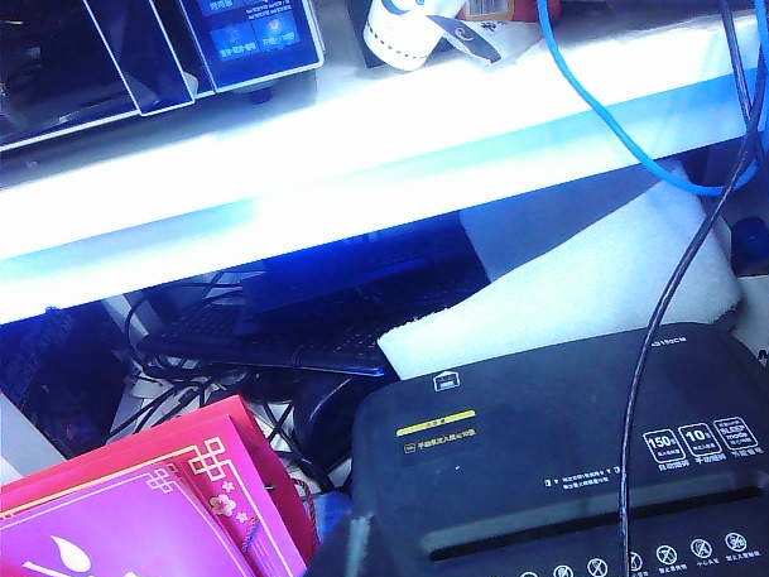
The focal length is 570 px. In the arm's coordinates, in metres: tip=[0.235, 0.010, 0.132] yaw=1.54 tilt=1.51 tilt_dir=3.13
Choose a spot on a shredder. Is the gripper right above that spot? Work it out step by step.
Shredder: at (570, 493)
Spot straight below the gripper: below the image
Gap right in the image ≈ 0.053 m
Gap up in the image ≈ 0.195 m
Image right, in the arm's axes = (cos(yaw), sin(yaw)) = (cos(1.54), sin(1.54)) = (0.031, 1.000)
Image up, in the arm's axes = (-sin(yaw), cos(yaw)) = (-1.000, 0.031)
Move = gap right * image right + gap up * image up = 0.053 * (0.031, 1.000) + 0.195 * (-1.000, 0.031) = (-0.193, 0.059) m
Goal = tip + move = (0.235, 0.010) + (-0.193, 0.059) = (0.042, 0.069) m
Distance to move = sqrt((-0.193)^2 + 0.059^2) = 0.202 m
Lined up (within 0.02 m)? 0.202 >= 0.02, so no
